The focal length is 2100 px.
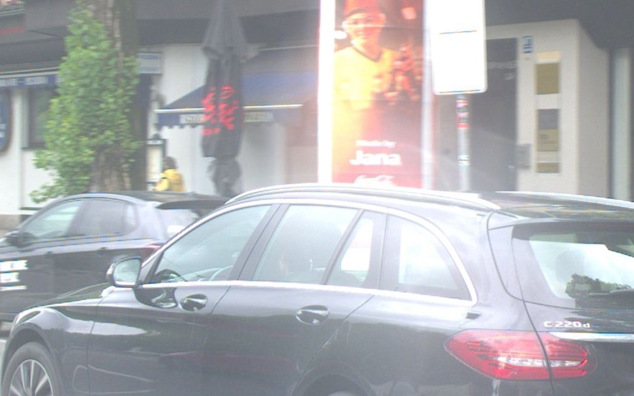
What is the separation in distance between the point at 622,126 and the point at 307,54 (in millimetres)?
7213

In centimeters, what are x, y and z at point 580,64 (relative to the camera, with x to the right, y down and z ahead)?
(379, -191, 3035)

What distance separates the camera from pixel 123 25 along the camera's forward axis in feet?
95.1

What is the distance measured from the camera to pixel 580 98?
30.4 m

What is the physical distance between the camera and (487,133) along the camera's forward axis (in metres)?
33.2

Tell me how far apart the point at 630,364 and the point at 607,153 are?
2312 cm

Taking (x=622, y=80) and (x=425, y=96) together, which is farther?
(x=622, y=80)

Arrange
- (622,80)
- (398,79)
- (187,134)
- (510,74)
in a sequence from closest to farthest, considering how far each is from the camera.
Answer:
1. (398,79)
2. (622,80)
3. (510,74)
4. (187,134)

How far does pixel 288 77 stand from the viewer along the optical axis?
3479cm

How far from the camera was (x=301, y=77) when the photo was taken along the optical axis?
113 feet

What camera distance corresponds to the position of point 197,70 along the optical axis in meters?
37.3

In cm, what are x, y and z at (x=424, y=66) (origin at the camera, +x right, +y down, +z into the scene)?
(123, -150, 2419)

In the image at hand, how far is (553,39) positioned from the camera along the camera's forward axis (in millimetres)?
30907

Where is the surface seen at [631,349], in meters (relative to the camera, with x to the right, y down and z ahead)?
(1.08, 0.51, 7.24)

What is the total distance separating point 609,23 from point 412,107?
6568mm

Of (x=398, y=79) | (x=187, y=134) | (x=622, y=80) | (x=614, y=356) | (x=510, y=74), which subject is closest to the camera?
(x=614, y=356)

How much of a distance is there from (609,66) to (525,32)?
1723 millimetres

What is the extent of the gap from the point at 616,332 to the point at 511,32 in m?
24.6

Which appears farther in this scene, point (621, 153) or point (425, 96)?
point (621, 153)

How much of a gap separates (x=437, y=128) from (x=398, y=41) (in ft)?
3.61

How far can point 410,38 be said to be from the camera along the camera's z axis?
79.1ft

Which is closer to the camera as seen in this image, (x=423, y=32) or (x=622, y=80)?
(x=423, y=32)

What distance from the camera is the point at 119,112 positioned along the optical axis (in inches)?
1132
